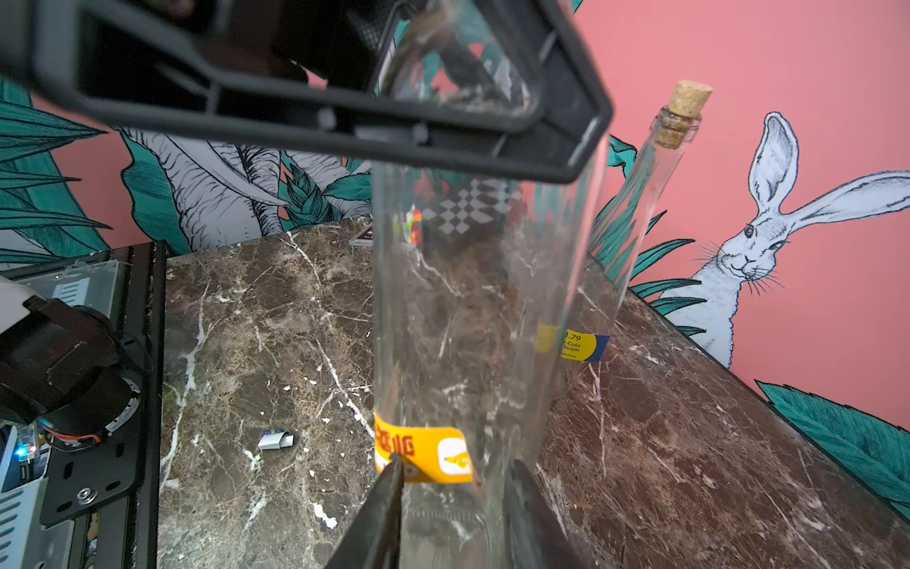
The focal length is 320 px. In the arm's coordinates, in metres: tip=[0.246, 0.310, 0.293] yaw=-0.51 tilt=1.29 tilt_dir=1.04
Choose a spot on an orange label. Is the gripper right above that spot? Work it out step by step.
Orange label: at (431, 449)
Where the gripper would land: (452, 474)
Offset right in the image ≈ -0.007 m
Offset up in the image ≈ 0.003 m
Image right, in the arm's axes = (cos(yaw), sin(yaw)) = (cos(-0.51), sin(-0.51)) = (0.873, -0.488)
Image up, in the arm's axes = (-sin(yaw), cos(yaw)) = (0.488, 0.873)
Move = offset right × image right + offset up × image up = -0.007 × (0.873, -0.488) + 0.003 × (0.488, 0.873) = (-0.005, 0.006) m
Goal = tip + move = (0.246, 0.310) + (-0.005, 0.006) = (0.241, 0.316) m
Length of the move = √((-0.005)² + 0.006²) = 0.008 m
Lined up (within 0.02 m)? 0.008 < 0.02, so yes
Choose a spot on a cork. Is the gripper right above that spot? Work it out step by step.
Cork: at (690, 96)
Where the gripper would land: (452, 474)
Offset right in the image ≈ 0.145 m
Offset up in the image ≈ 0.199 m
Image right, in the arm's axes = (cos(yaw), sin(yaw)) = (cos(-0.51), sin(-0.51)) = (0.873, -0.488)
Image up, in the arm's axes = (-sin(yaw), cos(yaw)) = (0.488, 0.873)
Move = offset right × image right + offset up × image up = 0.145 × (0.873, -0.488) + 0.199 × (0.488, 0.873) = (0.224, 0.103) m
Goal = tip + move = (0.246, 0.310) + (0.224, 0.103) = (0.470, 0.413) m
Length of the move = √(0.224² + 0.103²) = 0.247 m
Lined up (within 0.02 m)? 0.247 ≥ 0.02, so no
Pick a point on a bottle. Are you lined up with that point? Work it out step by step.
Bottle: at (621, 222)
Where the gripper would land: (452, 474)
Offset right in the image ≈ 0.145 m
Offset up in the image ≈ 0.205 m
Image right, in the arm's axes = (cos(yaw), sin(yaw)) = (cos(-0.51), sin(-0.51)) = (0.873, -0.488)
Image up, in the arm's axes = (-sin(yaw), cos(yaw)) = (0.488, 0.873)
Move = offset right × image right + offset up × image up = 0.145 × (0.873, -0.488) + 0.205 × (0.488, 0.873) = (0.227, 0.108) m
Goal = tip + move = (0.246, 0.310) + (0.227, 0.108) = (0.473, 0.418) m
Length of the move = √(0.227² + 0.108²) = 0.251 m
Lined up (within 0.02 m)? 0.251 ≥ 0.02, so no
